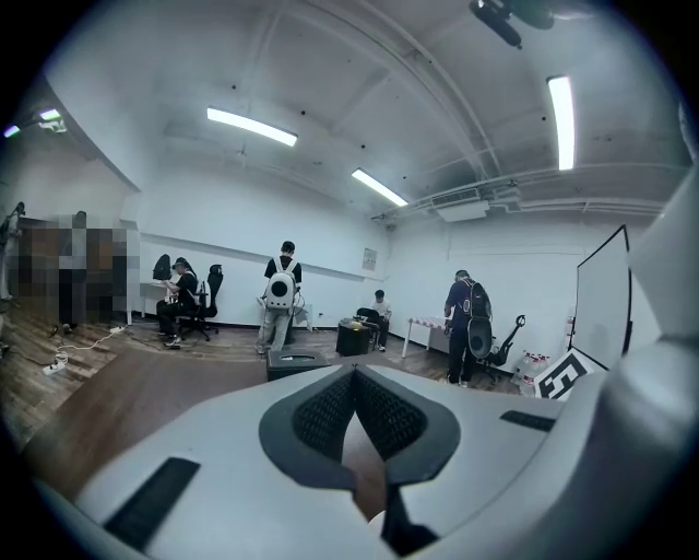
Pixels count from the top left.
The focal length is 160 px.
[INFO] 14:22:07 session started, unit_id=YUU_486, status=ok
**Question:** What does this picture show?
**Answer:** A fisheye view over a gripper's dark jaws shows a white-walled room where several people are standing or sitting, some wearing backpacks.

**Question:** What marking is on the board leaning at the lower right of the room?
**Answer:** A bold black-and-white square pattern

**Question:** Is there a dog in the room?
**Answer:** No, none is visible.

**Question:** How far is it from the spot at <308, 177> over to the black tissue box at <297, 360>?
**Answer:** ~4.00 m

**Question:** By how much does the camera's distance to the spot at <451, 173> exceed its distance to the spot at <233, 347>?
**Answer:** ~0.53 m

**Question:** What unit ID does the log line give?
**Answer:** The unit ID in the log line is YUU_486.

